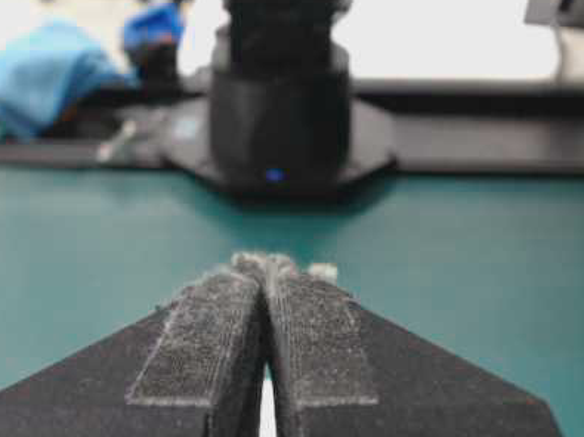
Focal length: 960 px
(1) depth of the spot at (360, 356)
Roughly is fine.
Solution: About 102 mm.
(2) Is the spot at (51, 236) farther from the camera than the spot at (79, 108)? Return a boolean.
Solution: False
(3) How far does the spot at (119, 225) lie from the point of view of this shot? Roughly is fine.
Solution: About 753 mm.
(4) Can you estimate how far the spot at (173, 74) is from the spot at (79, 108)? Roughly is fine.
Solution: About 128 mm.
(5) How far is the spot at (119, 225) located from the spot at (457, 205)? Roughly is fine.
Solution: About 276 mm.
(6) how far apart the spot at (51, 236) and the spot at (360, 356)
Roughly is fine.
Solution: About 661 mm.
(7) Depth to the spot at (535, 402), please. Roughly is fine.
Solution: About 87 mm.
(8) Which has more distance from the camera: the spot at (457, 205) or the spot at (173, 74)?
Solution: The spot at (173, 74).
